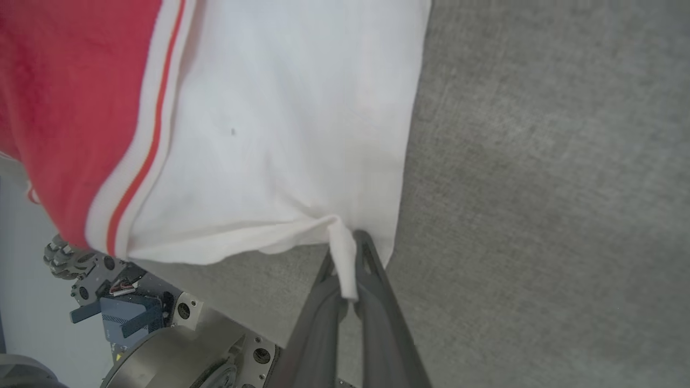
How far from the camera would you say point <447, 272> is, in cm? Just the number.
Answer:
9.0
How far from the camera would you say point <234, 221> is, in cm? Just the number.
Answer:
10.4
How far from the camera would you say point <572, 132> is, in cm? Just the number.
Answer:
7.2
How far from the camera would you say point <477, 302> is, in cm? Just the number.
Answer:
9.0
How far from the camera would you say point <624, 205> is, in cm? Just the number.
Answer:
7.2
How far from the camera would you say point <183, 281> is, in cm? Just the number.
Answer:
13.8
